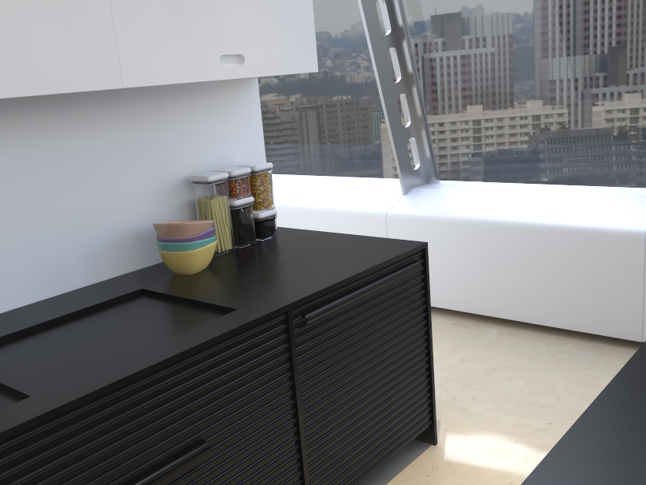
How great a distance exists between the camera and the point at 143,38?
217 centimetres

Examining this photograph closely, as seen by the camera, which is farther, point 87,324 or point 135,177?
point 135,177

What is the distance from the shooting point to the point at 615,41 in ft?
11.7

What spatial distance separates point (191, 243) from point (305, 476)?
2.84 ft

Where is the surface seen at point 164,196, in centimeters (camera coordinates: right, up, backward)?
(-61, 18, -270)

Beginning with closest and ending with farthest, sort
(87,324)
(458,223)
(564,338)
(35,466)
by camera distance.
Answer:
(35,466) < (87,324) < (564,338) < (458,223)

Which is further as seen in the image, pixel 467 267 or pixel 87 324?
pixel 467 267

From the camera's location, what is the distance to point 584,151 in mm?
3971

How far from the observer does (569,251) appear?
12.1ft

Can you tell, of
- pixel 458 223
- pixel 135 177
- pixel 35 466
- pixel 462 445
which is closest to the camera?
pixel 35 466

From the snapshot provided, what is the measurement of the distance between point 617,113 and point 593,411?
112 inches

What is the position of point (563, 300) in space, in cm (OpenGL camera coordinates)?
(130, -31, -377)

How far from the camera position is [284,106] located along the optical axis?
17.1 feet

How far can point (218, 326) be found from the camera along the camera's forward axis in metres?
1.95

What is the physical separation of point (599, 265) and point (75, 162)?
2605 mm

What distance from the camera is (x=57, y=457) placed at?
1553mm

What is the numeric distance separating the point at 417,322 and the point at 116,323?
3.76 feet

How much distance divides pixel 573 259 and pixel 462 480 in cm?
156

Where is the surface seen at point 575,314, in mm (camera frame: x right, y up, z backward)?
(1354, -384, -3749)

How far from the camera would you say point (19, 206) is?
226 cm

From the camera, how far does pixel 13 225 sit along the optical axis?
225cm

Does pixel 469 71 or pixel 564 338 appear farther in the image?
pixel 469 71

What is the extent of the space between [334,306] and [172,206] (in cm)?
87
